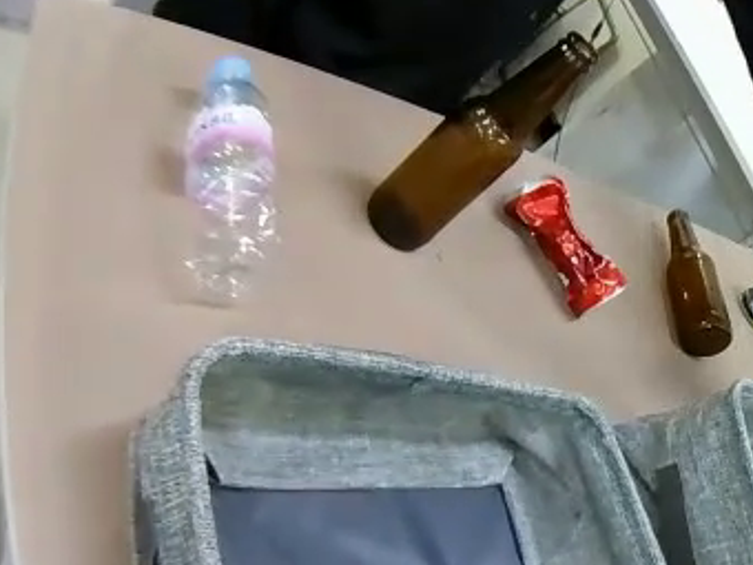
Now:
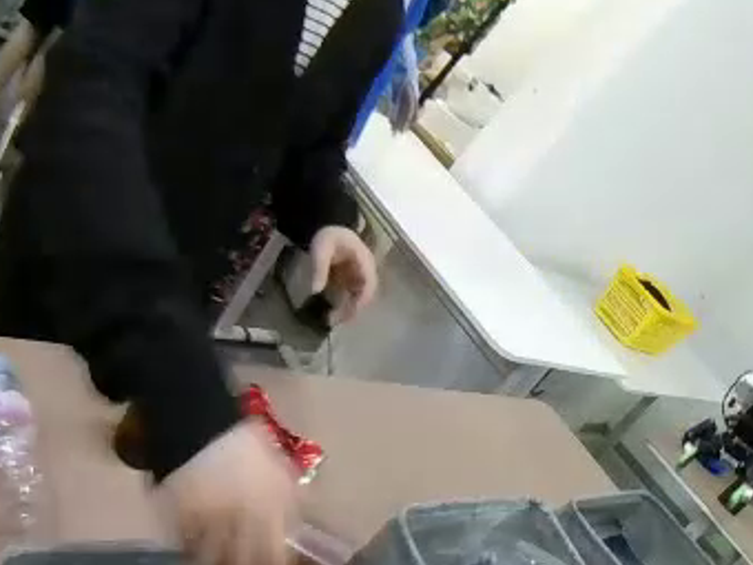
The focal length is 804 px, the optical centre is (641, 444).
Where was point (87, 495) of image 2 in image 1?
[326, 270]
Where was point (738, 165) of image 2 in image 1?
out of view
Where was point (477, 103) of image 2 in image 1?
out of view
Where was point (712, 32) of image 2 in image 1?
out of view
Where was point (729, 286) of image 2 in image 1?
out of view
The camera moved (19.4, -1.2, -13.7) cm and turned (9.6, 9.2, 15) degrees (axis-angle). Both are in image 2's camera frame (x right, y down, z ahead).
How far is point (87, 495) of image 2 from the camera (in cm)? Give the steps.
Match in image 1: (326, 270)
Lens distortion: too large to triangulate
Estimated depth ≈ 57.7 cm
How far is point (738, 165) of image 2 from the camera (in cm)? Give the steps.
Match in image 1: out of view, so can't triangulate
Estimated depth ≈ 306.8 cm
